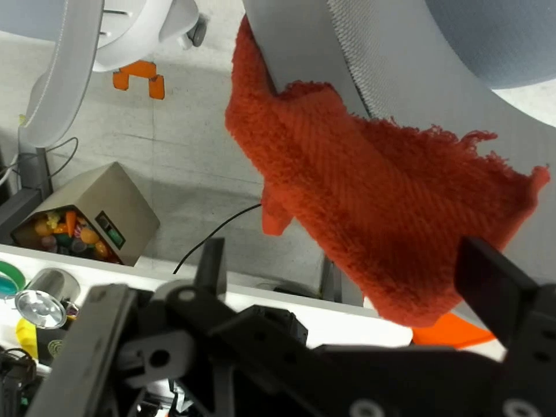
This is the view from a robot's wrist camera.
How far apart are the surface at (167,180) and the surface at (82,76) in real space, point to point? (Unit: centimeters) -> About 110.1 centimeters.
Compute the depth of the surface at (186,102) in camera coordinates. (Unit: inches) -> About 49.3 inches.
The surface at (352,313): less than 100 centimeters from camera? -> Yes.
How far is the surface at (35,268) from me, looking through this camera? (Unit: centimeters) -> About 80.4 centimeters.
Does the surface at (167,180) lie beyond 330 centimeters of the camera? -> No.
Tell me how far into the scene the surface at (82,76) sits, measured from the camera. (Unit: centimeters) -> About 32.3 centimeters.
